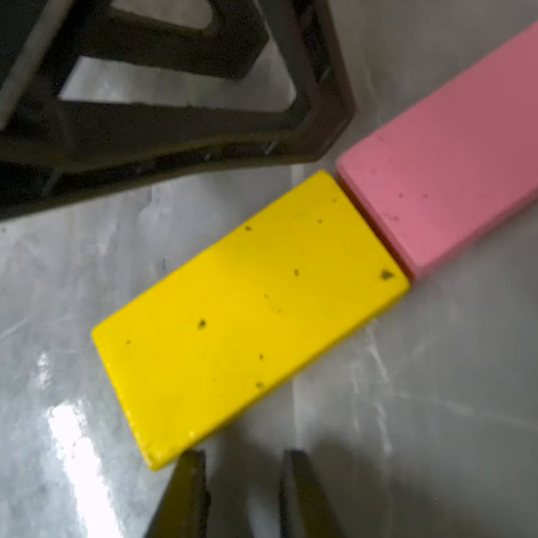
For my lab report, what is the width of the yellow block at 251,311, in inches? about 1.2 in
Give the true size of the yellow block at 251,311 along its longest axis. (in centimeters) about 6.0 cm
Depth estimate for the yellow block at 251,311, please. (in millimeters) about 98 mm
